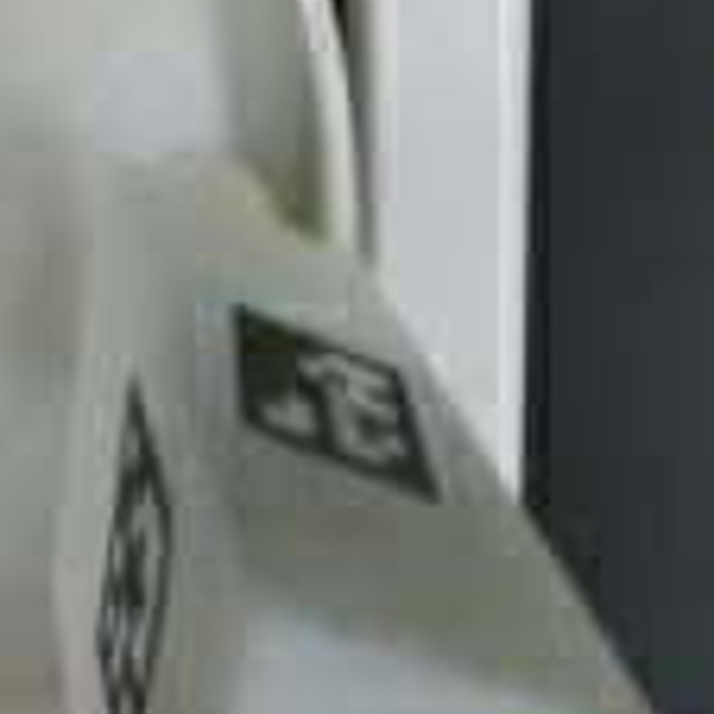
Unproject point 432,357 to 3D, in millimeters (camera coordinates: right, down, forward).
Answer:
(11, 0, 140)

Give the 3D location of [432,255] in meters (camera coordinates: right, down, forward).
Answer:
(0.010, -0.008, 0.137)

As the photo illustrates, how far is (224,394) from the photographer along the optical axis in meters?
0.10

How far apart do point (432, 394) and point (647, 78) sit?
0.07 meters

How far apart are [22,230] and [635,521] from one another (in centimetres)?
10.9

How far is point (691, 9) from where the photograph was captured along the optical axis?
0.17 meters

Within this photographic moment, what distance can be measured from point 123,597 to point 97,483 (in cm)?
1.8

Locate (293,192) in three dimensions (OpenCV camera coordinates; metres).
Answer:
(-0.009, -0.014, 0.145)

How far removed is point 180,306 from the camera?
0.11m

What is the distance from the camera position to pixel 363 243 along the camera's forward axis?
13.8 cm

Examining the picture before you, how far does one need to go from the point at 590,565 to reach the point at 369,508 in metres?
0.10

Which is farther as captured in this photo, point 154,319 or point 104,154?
point 104,154

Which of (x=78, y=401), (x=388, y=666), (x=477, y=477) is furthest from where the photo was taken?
(x=78, y=401)

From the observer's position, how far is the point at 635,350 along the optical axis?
0.18m

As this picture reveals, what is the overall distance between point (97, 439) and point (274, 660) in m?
0.06

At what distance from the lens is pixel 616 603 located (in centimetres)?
18.5

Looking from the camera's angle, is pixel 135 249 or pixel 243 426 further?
pixel 135 249

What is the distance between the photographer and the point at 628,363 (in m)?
0.18

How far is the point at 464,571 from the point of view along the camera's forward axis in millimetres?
89

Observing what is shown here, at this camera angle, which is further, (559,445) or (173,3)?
(559,445)

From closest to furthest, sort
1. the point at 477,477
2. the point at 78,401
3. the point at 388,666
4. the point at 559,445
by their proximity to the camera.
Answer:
the point at 388,666
the point at 477,477
the point at 78,401
the point at 559,445

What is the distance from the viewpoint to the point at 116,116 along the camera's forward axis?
0.15 metres
